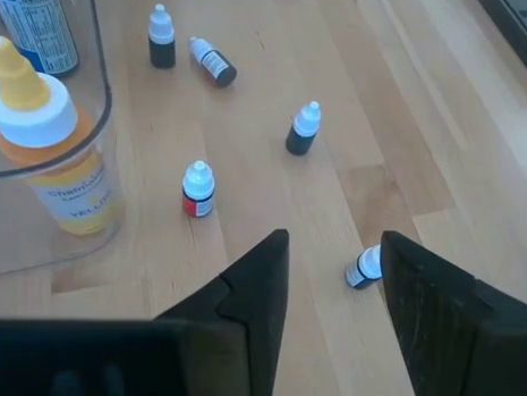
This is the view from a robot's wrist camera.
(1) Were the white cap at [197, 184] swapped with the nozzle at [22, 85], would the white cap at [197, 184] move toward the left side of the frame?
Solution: yes
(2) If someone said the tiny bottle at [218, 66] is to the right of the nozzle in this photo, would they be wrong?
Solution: no
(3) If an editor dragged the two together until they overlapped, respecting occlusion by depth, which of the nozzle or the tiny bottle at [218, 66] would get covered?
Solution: the tiny bottle
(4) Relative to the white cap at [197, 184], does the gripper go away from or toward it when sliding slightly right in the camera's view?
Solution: away from
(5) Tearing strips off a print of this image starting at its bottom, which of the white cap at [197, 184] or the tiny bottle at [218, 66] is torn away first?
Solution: the white cap
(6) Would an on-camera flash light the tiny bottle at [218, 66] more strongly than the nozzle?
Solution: no
